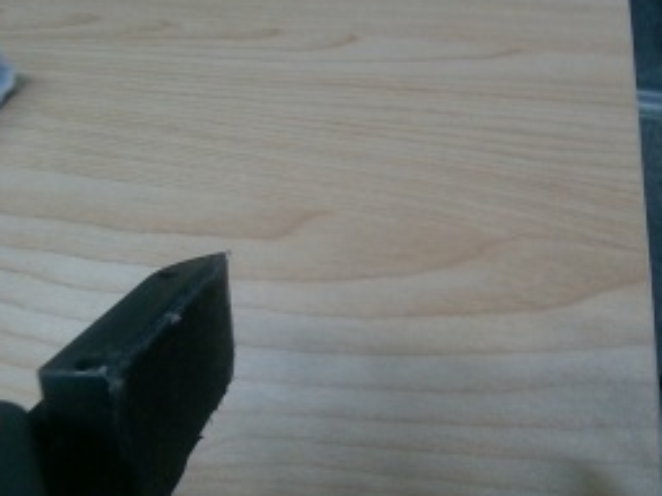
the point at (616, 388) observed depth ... 4.8 inches
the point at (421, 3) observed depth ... 9.7 inches
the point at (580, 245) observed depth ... 5.9 inches
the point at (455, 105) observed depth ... 7.8 inches
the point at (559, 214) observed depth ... 6.2 inches
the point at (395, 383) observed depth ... 5.2 inches
